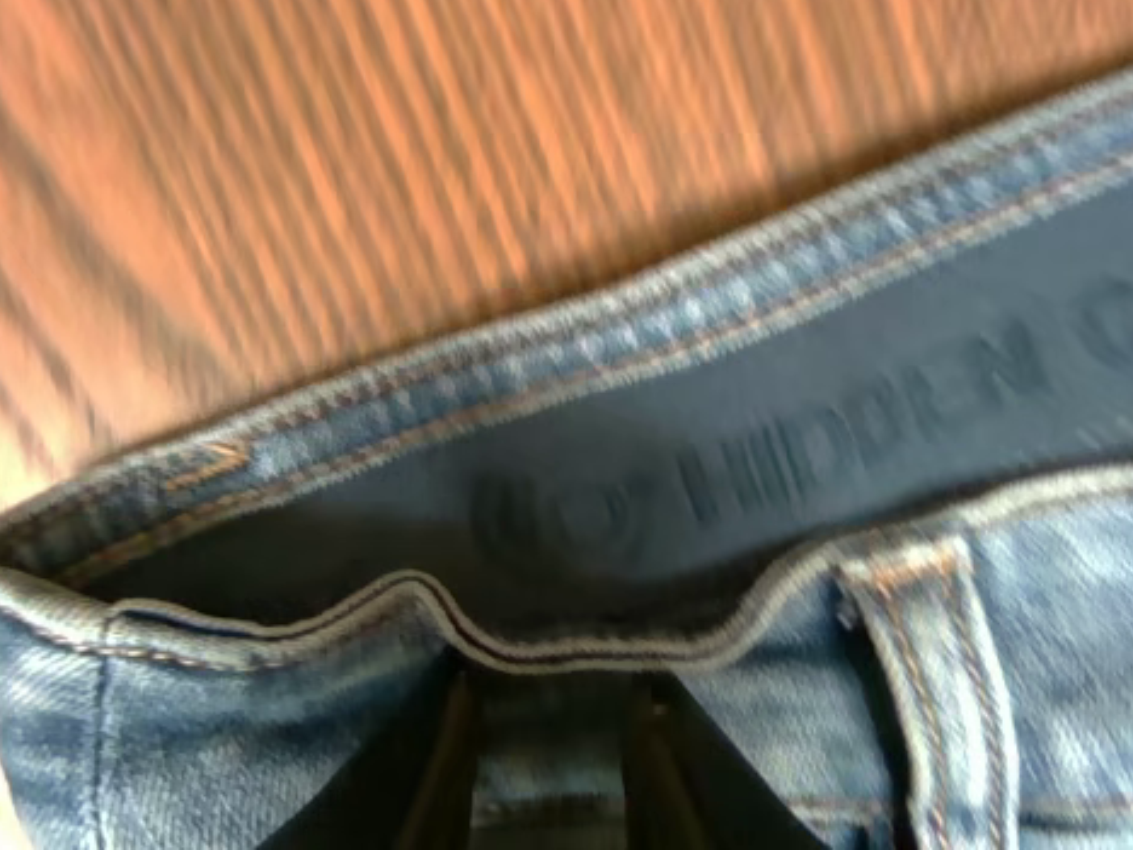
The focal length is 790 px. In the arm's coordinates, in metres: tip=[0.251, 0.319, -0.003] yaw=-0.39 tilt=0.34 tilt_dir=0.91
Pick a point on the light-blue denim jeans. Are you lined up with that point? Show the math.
Light-blue denim jeans: at (928, 429)
Where the gripper would land: (548, 694)
Gap right in the image: about 0.048 m
Gap up in the image: about 0.031 m
Image right, in the arm's axes = (cos(yaw), sin(yaw)) = (cos(-0.39), sin(-0.39)) = (0.925, -0.380)
Image up, in the arm's axes = (-sin(yaw), cos(yaw)) = (0.380, 0.925)
Move = gap right * image right + gap up * image up = 0.048 * (0.925, -0.380) + 0.031 * (0.380, 0.925) = (0.056, 0.010) m
Target = tip + move = (0.251, 0.319) + (0.056, 0.010) = (0.307, 0.329) m
Distance to move = sqrt(0.056^2 + 0.010^2) = 0.057 m
Lined up (within 0.02 m)? 0.057 >= 0.02, so no
